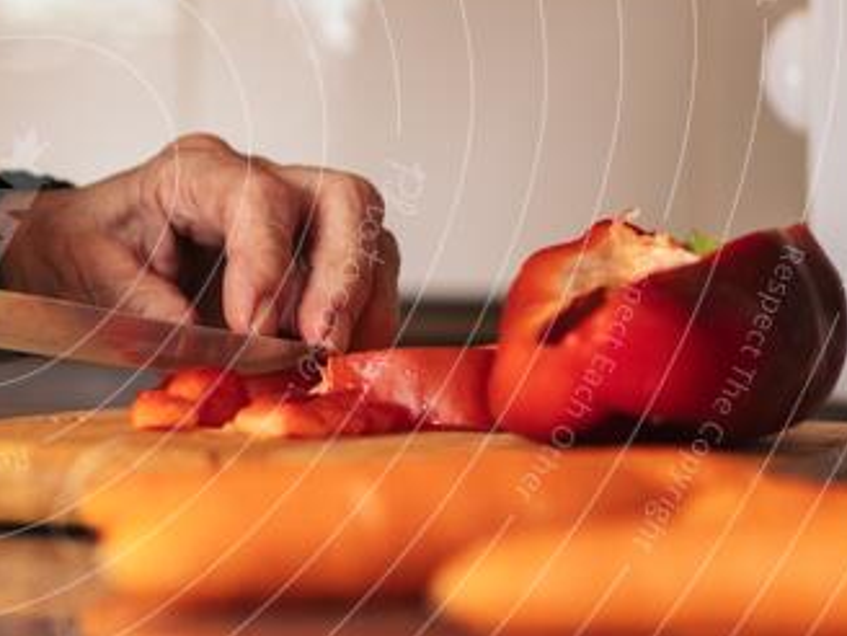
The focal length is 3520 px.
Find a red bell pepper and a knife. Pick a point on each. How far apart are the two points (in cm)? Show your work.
Red bell pepper: at (670, 337), depth ≈ 84.3 cm
Knife: at (45, 327), depth ≈ 89.3 cm
Gap in the image plane ≈ 14.9 cm
Depth gap = 89.3 − 84.3 = 5.0 cm
Total distance = √(gap in the image plane² + depth gap²) = √(14.9² + 5.0²) = 15.7 cm
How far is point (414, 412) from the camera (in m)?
0.878
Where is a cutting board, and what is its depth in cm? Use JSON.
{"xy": [125, 451], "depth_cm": 84.6}
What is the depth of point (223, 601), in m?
0.763
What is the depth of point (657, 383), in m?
0.845
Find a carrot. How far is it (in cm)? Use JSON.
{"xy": [355, 513], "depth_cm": 76.1}
